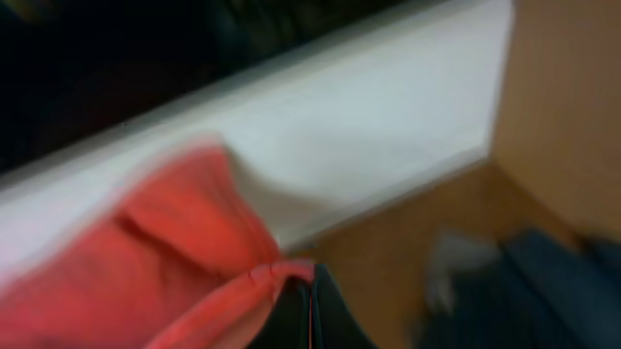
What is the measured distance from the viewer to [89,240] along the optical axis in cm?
52.1

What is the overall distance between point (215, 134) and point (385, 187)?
40.5 cm

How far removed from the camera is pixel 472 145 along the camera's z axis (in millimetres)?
728

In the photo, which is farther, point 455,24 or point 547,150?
point 547,150

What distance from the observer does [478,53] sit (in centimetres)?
56.3

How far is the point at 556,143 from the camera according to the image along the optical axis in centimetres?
54.0

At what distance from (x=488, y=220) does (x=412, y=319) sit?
0.850 ft

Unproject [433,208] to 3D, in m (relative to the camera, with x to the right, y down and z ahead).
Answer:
(0.273, 0.078, 0.683)

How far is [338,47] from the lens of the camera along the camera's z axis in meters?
0.489

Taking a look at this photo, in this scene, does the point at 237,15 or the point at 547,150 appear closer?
the point at 237,15

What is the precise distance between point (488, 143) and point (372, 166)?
293 millimetres

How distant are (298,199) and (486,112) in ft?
1.456

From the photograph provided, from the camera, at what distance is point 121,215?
0.524 meters

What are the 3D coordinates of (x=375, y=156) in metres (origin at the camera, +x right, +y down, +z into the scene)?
(0.138, -0.034, 0.644)

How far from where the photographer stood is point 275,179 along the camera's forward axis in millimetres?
595

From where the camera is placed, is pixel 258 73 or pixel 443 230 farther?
pixel 443 230

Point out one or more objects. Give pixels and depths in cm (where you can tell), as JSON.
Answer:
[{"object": "white board", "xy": [369, 145], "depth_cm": 61.8}, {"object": "table", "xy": [389, 262], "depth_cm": 62.9}, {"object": "red garment", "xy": [175, 241]}, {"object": "blue clothes", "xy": [534, 290], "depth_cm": 48.4}]

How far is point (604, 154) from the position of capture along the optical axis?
1.527 feet
